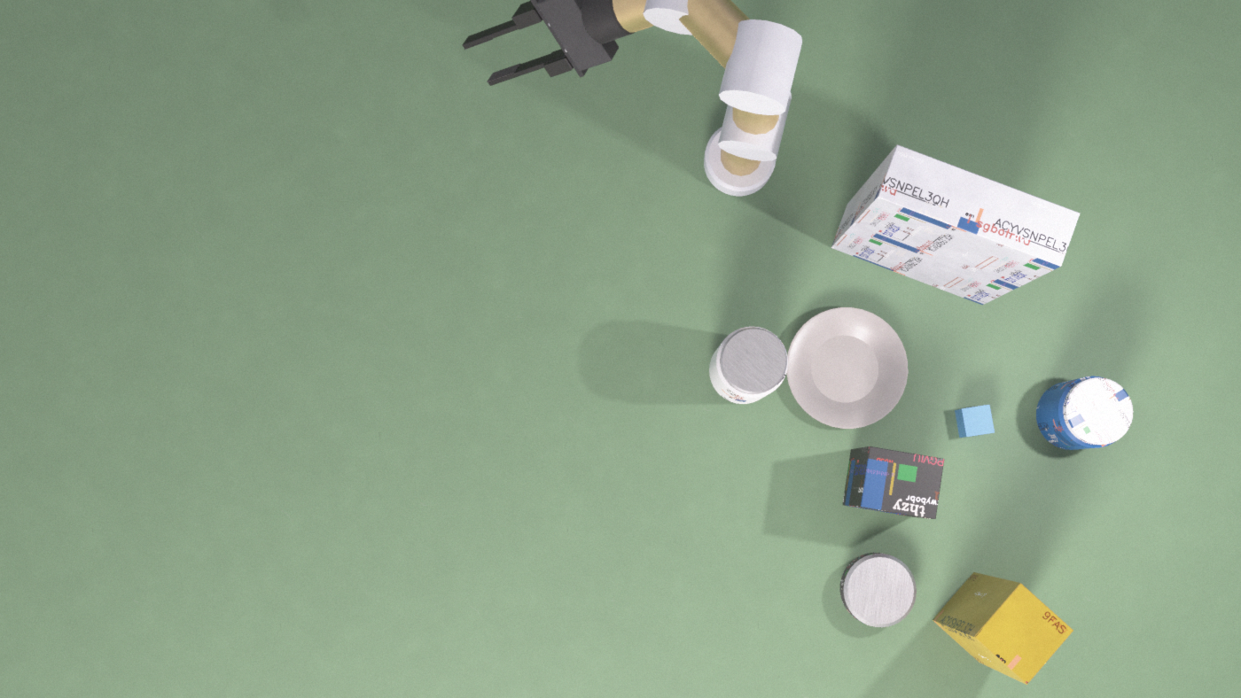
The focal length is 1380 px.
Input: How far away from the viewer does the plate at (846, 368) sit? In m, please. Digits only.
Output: 1.65
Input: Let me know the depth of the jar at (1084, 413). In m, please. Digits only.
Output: 1.55
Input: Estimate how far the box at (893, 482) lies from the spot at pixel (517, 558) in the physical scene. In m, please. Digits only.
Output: 0.45
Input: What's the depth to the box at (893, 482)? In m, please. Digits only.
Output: 1.52
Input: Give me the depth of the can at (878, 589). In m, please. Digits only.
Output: 1.60
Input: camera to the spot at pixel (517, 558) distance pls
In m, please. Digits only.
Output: 1.63
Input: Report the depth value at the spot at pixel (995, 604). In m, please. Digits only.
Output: 1.47
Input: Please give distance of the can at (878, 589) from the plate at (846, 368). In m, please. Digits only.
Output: 0.26
